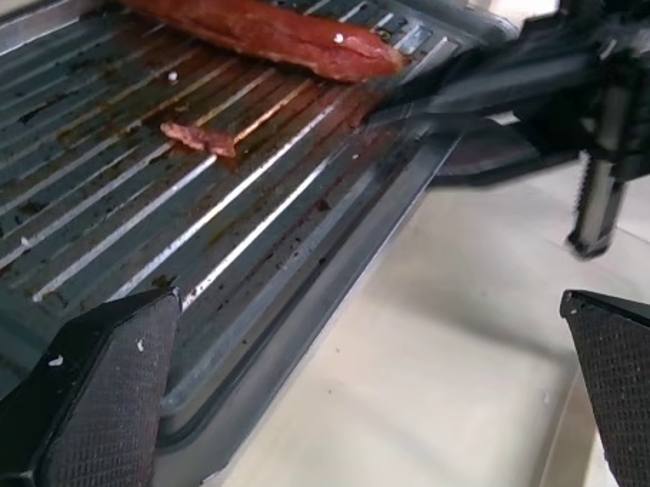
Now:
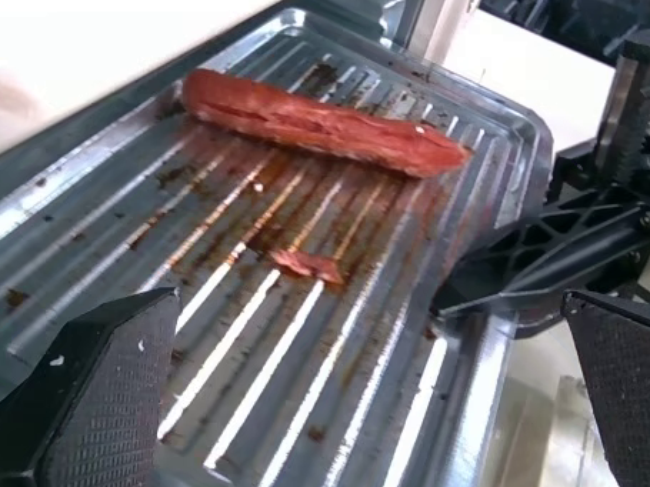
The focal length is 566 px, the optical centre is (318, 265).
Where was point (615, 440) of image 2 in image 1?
on the gripper
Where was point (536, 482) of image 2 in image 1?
hidden
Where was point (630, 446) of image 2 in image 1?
on the gripper
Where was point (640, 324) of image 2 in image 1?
on the gripper
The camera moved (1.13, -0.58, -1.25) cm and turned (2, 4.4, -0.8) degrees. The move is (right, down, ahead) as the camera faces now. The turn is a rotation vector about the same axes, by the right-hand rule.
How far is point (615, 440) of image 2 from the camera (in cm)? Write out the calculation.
Match in image 1: it moves with the camera, so can't triangulate
Estimated depth ≈ 8.5 cm
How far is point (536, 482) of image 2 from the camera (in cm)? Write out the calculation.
Match in image 1: hidden, so can't triangulate
Estimated depth ≈ 24.1 cm
